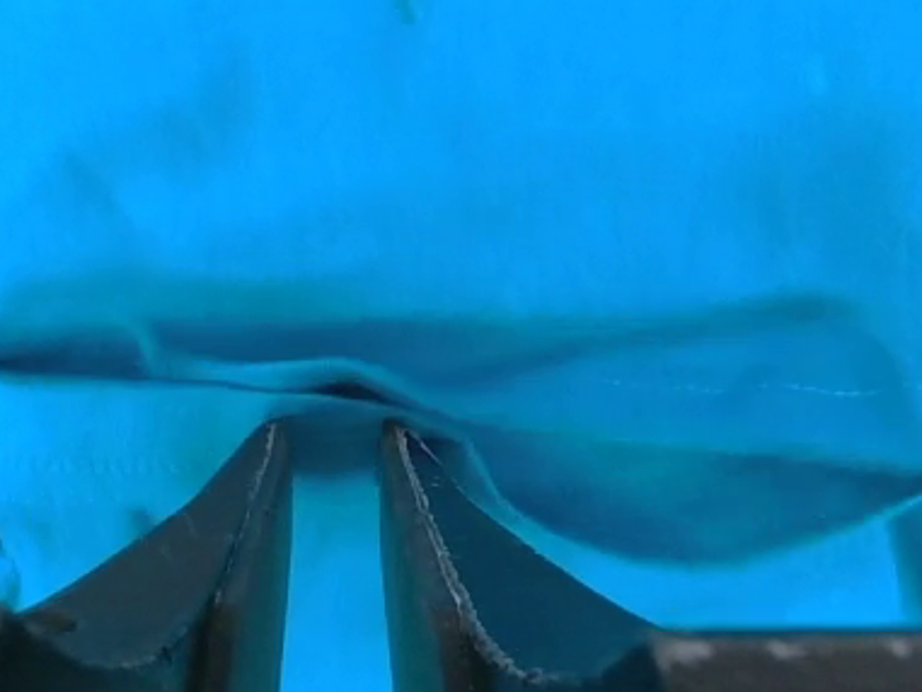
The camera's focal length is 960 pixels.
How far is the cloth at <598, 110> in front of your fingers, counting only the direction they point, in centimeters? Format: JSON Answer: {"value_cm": 4.1}
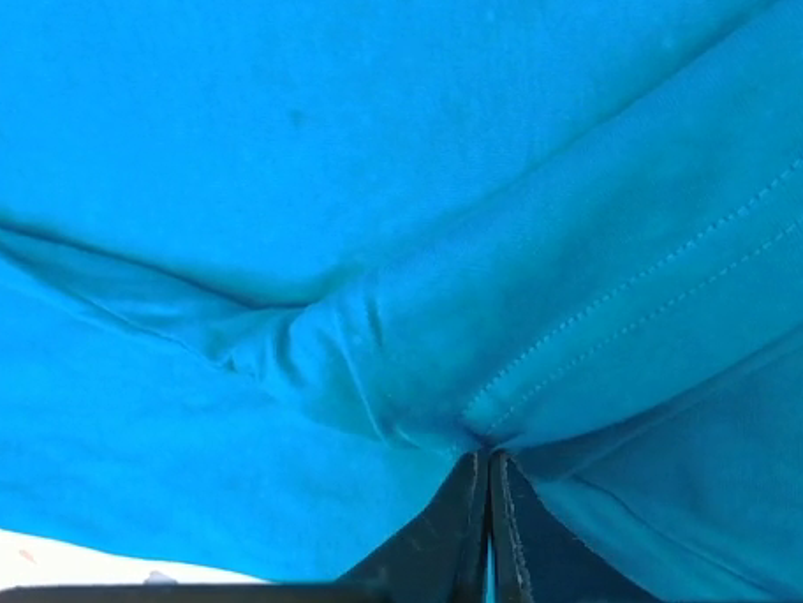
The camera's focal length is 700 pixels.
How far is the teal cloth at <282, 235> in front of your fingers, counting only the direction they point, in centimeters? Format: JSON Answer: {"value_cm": 4.5}
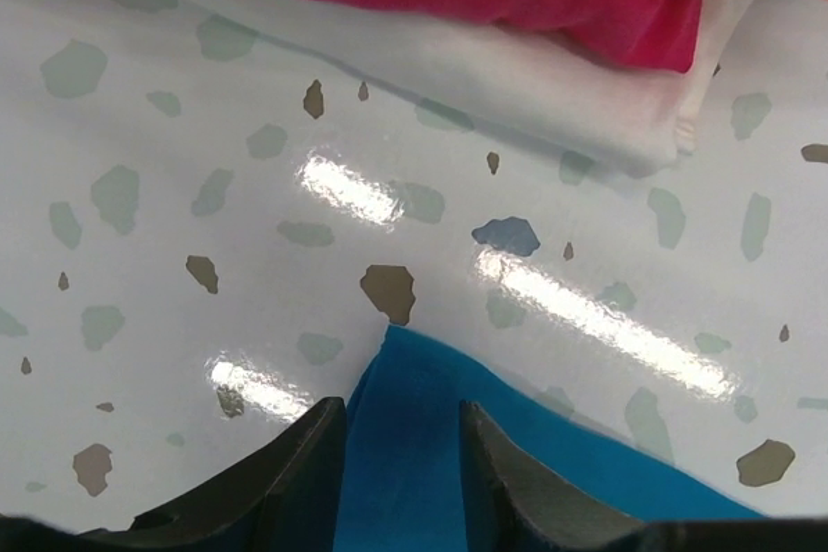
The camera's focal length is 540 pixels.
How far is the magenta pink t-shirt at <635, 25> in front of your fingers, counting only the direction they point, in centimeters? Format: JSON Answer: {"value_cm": 4.2}
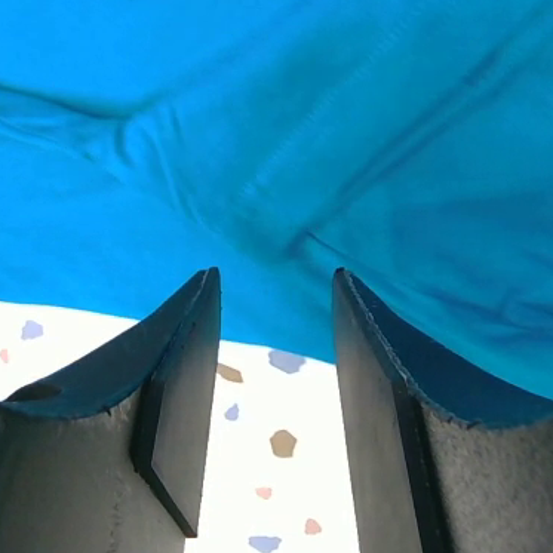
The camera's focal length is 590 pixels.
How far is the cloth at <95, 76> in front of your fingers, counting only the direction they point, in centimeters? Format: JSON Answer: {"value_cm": 9.2}
